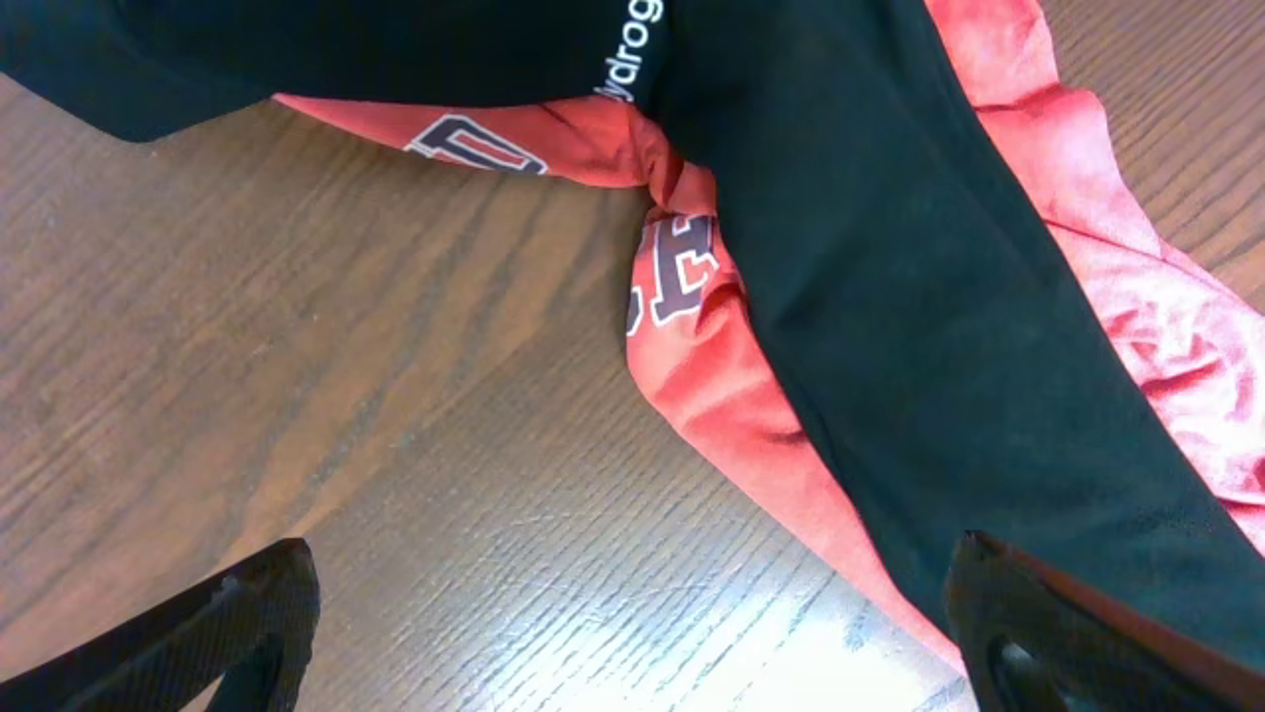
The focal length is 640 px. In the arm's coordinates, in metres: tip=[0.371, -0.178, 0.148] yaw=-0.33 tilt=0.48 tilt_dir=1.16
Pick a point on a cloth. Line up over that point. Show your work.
Cloth: at (1182, 329)
Where the gripper would land: (610, 463)
Offset right in the image ~ 0.224 m
Offset up in the image ~ 0.055 m
Image right, in the arm's axes = (cos(yaw), sin(yaw)) = (cos(-0.33), sin(-0.33)) = (0.946, -0.324)
Image up, in the arm's axes = (-sin(yaw), cos(yaw)) = (0.324, 0.946)
Move = offset right * image right + offset up * image up = 0.224 * (0.946, -0.324) + 0.055 * (0.324, 0.946) = (0.230, -0.021) m
Target = tip + move = (0.371, -0.178) + (0.230, -0.021) = (0.601, -0.199) m
Distance to move = sqrt(0.230**2 + (-0.021)**2) = 0.231 m
Lined up already (within 0.02 m)? 0.231 >= 0.02, so no
